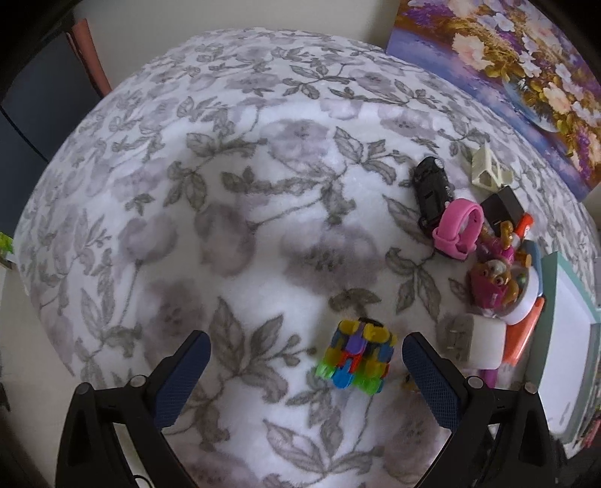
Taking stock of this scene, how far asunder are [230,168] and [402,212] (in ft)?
0.496

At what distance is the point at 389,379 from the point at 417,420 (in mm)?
47

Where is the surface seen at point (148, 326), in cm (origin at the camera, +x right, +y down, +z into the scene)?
(-11.9, 4.7, 14.2)

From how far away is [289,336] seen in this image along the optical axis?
14.7 cm

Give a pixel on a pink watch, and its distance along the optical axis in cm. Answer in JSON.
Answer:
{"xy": [456, 229], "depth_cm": 13.0}

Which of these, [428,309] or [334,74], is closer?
[428,309]

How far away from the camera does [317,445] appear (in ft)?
0.408

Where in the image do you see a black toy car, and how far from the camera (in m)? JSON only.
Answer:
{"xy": [432, 188], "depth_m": 0.160}

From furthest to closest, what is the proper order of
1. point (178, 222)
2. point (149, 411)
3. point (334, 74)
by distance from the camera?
point (334, 74), point (178, 222), point (149, 411)

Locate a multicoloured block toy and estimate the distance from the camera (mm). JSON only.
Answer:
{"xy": [357, 352], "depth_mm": 114}

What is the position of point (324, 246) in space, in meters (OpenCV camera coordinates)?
(0.014, -0.012, 0.165)

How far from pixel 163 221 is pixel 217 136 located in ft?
0.327

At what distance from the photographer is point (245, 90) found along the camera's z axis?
218 mm

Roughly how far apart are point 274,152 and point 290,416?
0.687ft

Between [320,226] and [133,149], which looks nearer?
[320,226]

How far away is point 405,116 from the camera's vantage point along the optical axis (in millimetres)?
205

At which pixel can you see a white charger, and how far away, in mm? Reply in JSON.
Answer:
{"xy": [475, 345], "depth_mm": 123}

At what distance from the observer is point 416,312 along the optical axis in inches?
6.06

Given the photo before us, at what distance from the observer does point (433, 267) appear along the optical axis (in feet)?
0.539

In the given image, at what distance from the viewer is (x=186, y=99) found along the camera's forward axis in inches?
8.46

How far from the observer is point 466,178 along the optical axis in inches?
7.66
